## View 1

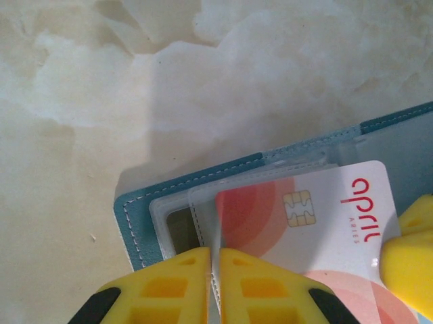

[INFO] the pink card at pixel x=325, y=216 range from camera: 8.4 cm
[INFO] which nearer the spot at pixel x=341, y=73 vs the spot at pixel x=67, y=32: the spot at pixel x=67, y=32
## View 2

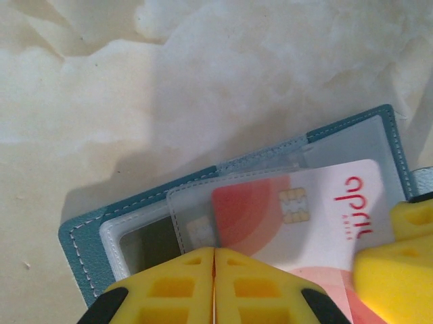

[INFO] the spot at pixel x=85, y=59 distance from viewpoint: 8.7 cm
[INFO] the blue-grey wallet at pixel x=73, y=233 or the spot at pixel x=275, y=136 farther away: the spot at pixel x=275, y=136
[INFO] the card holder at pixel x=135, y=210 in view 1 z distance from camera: 9.2 cm
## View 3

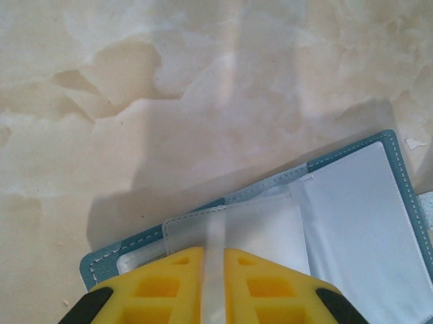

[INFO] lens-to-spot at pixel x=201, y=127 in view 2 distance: 10.4 cm
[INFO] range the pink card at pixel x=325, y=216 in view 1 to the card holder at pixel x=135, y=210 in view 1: 6.3 cm
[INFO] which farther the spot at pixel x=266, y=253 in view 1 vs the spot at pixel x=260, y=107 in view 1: the spot at pixel x=260, y=107 in view 1
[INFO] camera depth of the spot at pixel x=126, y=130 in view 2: 9.3 cm
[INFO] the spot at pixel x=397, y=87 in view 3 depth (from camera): 14.9 cm
